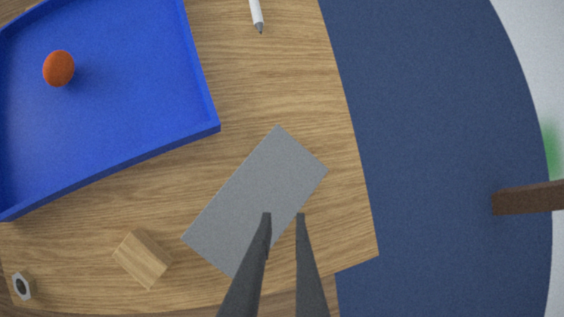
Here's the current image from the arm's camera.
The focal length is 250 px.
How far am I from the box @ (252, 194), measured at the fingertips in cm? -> 7.8 cm
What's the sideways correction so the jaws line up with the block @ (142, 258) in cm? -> 12.9 cm to the left
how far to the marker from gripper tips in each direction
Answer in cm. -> 5.1 cm to the left, 17.3 cm up, 20.8 cm forward
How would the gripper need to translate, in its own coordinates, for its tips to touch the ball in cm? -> 24.8 cm to the left, 11.4 cm up, 6.0 cm forward
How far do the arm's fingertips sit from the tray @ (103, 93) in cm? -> 24.4 cm
